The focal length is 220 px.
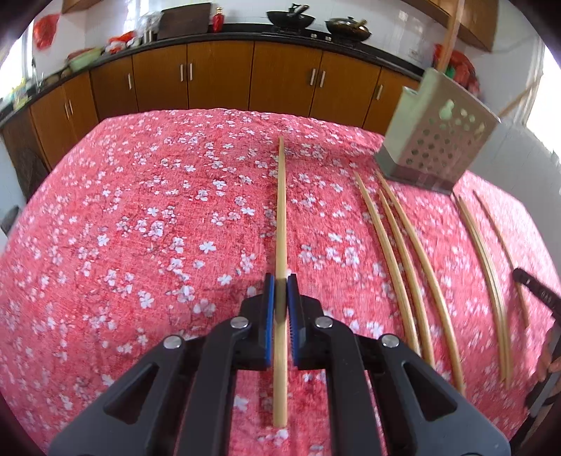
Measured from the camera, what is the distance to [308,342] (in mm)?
72

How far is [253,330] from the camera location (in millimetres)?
76

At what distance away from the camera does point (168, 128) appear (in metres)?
0.238

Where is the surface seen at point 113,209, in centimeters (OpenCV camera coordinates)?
(-14.6, -1.7, 14.7)

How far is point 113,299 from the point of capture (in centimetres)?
10.3

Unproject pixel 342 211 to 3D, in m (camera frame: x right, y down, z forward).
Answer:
(0.055, -0.015, 0.182)

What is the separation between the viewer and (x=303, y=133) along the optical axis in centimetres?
26.2

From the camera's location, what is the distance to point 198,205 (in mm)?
163

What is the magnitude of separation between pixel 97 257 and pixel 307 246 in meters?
0.161

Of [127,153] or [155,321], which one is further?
[127,153]

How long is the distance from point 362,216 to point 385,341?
0.133m

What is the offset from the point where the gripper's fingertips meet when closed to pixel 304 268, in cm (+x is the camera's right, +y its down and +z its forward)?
(1.7, -0.8, 1.1)

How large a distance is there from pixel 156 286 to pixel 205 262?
0.120 ft

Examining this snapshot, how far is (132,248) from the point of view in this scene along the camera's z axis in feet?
0.423

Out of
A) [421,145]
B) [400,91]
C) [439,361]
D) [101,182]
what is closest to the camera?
[439,361]

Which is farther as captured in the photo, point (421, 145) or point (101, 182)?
point (421, 145)

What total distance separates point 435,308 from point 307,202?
0.467 ft

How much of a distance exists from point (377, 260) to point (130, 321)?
0.177 m

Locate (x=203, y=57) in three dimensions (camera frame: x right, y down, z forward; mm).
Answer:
(-424, -956, 860)

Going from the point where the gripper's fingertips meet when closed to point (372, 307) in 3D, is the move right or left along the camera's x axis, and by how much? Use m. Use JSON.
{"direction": "right", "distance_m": 0.063}

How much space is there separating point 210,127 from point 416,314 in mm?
295

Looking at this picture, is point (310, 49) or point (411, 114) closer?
point (411, 114)

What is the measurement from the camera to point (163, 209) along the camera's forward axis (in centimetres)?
15.5

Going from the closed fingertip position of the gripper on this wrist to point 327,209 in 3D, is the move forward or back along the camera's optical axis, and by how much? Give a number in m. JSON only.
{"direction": "forward", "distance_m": 0.050}

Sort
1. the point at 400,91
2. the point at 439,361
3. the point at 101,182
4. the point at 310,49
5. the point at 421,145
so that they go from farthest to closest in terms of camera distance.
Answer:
the point at 400,91, the point at 310,49, the point at 421,145, the point at 101,182, the point at 439,361

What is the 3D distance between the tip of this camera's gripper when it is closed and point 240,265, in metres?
0.028

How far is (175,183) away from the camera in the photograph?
0.175m
